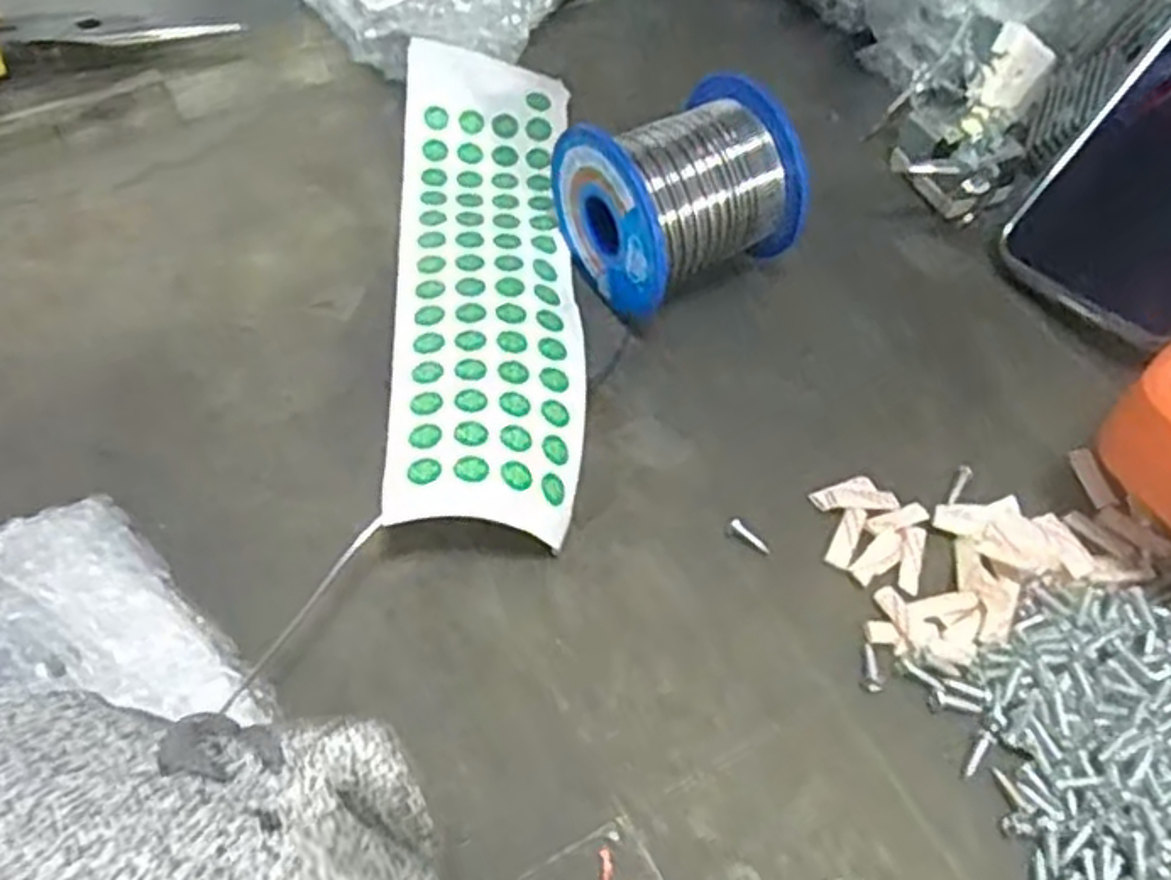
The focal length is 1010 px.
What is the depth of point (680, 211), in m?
0.313
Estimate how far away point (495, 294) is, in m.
0.328
